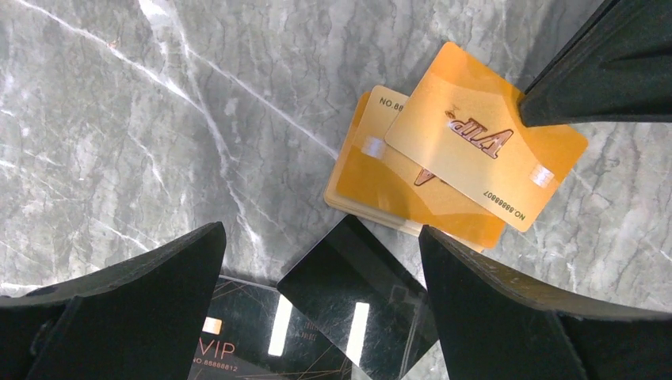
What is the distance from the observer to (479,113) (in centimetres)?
15.8

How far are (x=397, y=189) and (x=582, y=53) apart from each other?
0.293 ft

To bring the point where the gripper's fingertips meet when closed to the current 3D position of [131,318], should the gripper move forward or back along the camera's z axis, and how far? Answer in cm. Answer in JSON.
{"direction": "back", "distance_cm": 6.7}

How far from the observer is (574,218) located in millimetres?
178

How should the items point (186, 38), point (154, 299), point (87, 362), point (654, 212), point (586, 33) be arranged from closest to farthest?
point (87, 362), point (154, 299), point (586, 33), point (186, 38), point (654, 212)

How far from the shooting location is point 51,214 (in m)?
0.17

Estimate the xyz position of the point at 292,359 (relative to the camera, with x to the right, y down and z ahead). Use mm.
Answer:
(-23, 90, 183)

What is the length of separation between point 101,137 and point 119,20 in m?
0.06

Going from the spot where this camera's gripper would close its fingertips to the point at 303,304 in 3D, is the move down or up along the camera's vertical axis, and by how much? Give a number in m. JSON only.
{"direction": "down", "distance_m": 0.040}

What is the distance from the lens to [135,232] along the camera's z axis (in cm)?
17.3

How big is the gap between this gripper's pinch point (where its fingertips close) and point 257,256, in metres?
0.05

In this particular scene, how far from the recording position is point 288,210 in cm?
17.4

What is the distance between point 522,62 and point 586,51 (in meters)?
0.04

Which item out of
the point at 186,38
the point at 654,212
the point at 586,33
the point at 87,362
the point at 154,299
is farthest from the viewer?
the point at 654,212

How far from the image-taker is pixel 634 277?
0.607 ft

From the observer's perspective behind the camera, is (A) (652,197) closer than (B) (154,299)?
No

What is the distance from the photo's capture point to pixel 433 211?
16.7 centimetres

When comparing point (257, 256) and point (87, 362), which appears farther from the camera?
point (257, 256)

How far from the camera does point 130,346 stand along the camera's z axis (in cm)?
8.2

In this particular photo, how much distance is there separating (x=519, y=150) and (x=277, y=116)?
117 mm

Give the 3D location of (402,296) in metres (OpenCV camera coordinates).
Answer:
(0.036, 0.055, 0.181)

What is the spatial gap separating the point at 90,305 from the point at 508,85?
0.566ft

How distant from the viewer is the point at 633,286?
18.6cm

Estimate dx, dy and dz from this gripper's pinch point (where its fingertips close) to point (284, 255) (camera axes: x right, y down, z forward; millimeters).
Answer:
(-20, 15, 29)

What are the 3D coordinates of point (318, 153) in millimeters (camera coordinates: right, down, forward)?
(-8, -19, 169)

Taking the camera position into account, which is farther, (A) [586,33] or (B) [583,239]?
(B) [583,239]

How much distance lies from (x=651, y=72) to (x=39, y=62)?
25.4 centimetres
